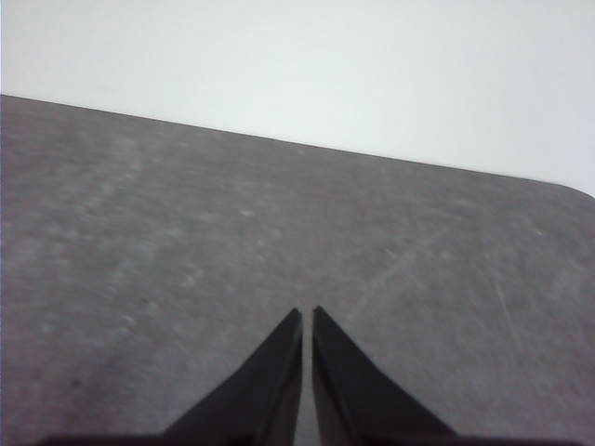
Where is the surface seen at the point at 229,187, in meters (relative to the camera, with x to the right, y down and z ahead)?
(-0.097, -0.044, 0.535)

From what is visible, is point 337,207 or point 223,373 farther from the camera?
point 337,207

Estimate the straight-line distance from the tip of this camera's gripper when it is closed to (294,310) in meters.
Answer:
0.005

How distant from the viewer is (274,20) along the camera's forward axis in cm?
63.8

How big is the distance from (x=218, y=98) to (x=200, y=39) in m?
0.091

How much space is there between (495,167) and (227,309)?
59.5 cm

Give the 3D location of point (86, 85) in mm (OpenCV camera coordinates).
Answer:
(-360, -226, 695)

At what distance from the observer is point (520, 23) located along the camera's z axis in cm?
62.7

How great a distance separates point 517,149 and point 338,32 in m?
0.365

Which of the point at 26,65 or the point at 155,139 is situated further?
the point at 26,65

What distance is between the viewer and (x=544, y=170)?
0.744 metres

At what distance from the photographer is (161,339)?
29.9 cm

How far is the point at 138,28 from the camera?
649 millimetres

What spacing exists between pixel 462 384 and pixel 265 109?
534 mm

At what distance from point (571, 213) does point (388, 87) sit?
1.144 ft

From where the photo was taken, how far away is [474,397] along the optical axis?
0.302 m

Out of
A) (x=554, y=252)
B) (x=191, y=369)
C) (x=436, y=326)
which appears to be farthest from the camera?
(x=554, y=252)

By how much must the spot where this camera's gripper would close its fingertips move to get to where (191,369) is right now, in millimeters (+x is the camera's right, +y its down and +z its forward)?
(-77, 69, 159)

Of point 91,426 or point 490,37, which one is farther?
point 490,37

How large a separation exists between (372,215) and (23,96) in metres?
0.621

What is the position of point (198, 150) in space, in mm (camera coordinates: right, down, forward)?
(-160, -108, 631)

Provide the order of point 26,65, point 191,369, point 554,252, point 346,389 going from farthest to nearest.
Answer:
point 26,65 → point 554,252 → point 191,369 → point 346,389

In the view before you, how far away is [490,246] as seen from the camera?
51.3cm

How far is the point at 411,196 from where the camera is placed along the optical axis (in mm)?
610

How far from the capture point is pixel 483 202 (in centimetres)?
64.0

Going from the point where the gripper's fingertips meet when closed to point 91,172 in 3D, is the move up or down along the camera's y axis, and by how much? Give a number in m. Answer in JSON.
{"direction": "up", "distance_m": 0.089}

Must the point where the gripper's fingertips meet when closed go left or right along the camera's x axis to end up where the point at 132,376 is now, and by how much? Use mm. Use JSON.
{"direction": "left", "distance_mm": 111}
